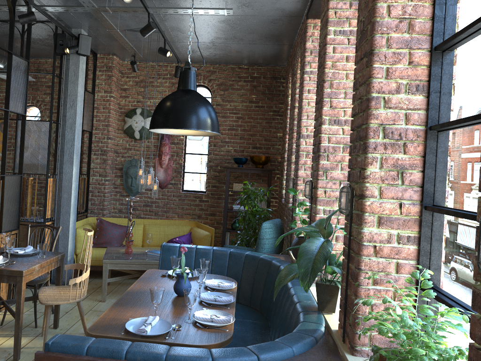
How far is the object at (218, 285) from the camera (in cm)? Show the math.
Edges: (204, 284), (236, 285)
Actual span ≈ 26.0 cm
Apparent span = √((236 − 204)² + (285 − 284)²) = 32 px
Focal length ≈ 410 px
Distance from the camera = focal length × actual span ÷ apparent span = 410 × 26.0 ÷ 32 = 333.1 cm
